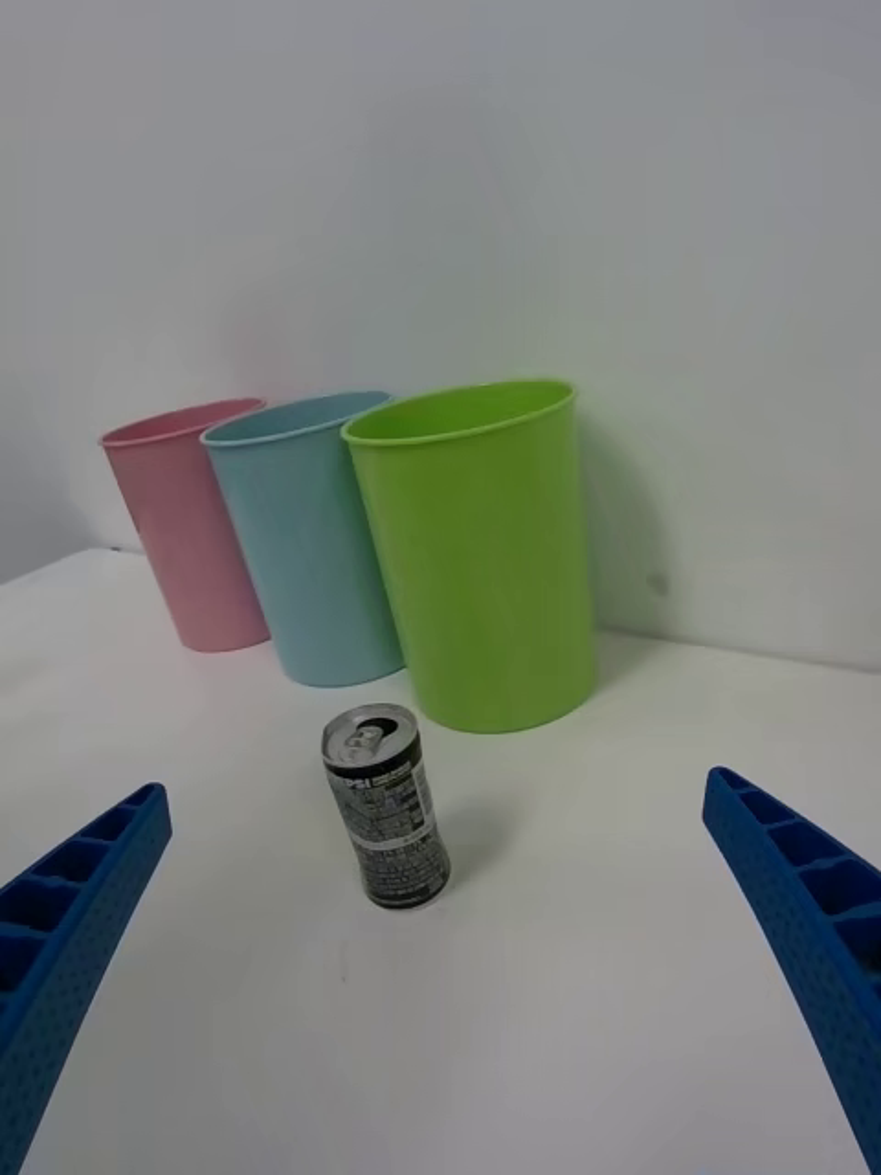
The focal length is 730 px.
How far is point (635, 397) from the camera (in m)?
0.52
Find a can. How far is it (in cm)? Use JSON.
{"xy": [375, 768], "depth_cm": 35.3}
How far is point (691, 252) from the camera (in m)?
0.46
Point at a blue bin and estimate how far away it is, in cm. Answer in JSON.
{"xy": [292, 496], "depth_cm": 54.3}
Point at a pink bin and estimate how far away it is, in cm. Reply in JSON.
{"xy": [164, 474], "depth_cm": 64.0}
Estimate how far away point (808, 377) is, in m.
0.45
